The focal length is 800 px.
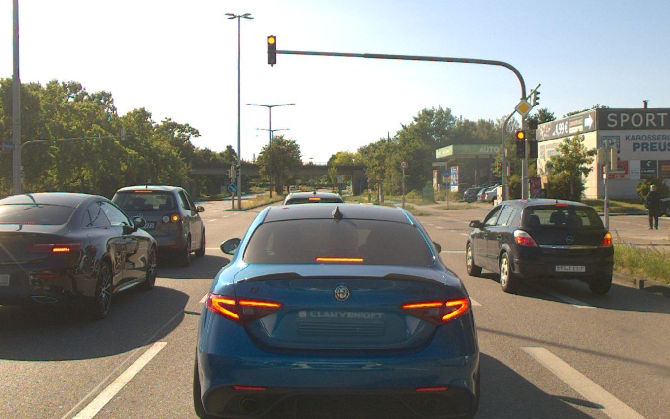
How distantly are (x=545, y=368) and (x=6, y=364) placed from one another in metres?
4.79

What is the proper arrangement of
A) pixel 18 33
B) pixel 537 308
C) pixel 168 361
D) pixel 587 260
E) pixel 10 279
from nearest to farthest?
pixel 168 361, pixel 10 279, pixel 537 308, pixel 587 260, pixel 18 33

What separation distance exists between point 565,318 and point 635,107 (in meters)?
49.4

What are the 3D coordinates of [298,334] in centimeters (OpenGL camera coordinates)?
(-21, -68, -459)

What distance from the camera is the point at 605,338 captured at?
8.64m

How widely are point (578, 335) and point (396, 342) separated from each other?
4.93 m

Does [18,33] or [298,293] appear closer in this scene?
[298,293]

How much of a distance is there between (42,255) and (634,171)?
52.9 metres

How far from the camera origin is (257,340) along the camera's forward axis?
458cm

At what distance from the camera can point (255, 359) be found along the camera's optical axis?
4.56 metres

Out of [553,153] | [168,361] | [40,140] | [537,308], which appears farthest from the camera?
[40,140]

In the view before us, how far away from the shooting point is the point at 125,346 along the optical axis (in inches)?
312

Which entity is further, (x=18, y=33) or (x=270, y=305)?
(x=18, y=33)

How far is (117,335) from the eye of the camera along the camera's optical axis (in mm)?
8415

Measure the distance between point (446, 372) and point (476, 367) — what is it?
22 cm

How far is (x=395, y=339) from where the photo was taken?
4.62m

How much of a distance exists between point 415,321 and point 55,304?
209 inches

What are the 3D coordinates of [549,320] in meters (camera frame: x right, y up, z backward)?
(2.65, -1.30, -9.84)

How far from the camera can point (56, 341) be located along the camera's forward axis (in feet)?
27.0

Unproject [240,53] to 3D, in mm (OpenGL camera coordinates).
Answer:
(-7328, 11418, -61125)

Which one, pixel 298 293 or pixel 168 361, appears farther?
pixel 168 361

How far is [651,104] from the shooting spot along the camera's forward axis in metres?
55.5

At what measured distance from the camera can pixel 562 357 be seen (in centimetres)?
758
